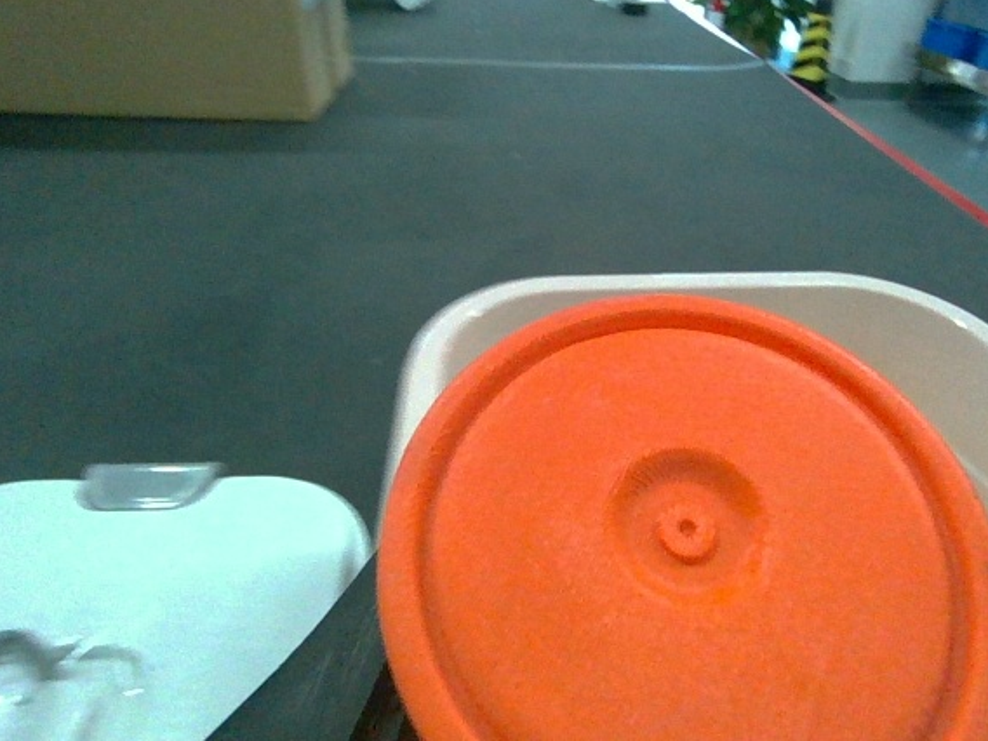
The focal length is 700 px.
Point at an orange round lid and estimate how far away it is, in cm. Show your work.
Pixel: (675, 522)
Opposite edges: (387, 518), (987, 518)
Size in pixels = 987 - 387 = 600 px
Actual size ~ 5.4 cm
Depth = focal length * actual size / size in pixels = 700 * 5.4 / 600 = 6.3 cm
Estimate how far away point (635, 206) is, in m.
0.764
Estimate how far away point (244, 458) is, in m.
0.421
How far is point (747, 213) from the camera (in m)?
0.765
